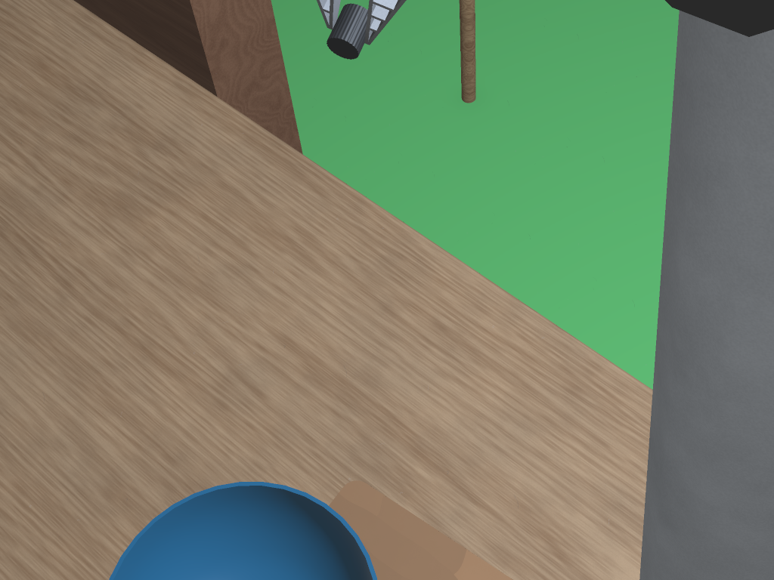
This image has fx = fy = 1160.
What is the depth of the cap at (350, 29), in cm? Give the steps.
Physical size ≈ 3.0 cm
Edge pixels: (339, 55), (362, 6)
Apparent size = √((362 − 339)² + (55 − 6)²) = 54 px
Depth = focal length × physical size / apparent size = 1160 × 3.0 / 54 = 64.4 cm
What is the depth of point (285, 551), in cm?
84.2
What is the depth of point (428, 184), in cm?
215.4
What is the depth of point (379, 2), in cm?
61.1
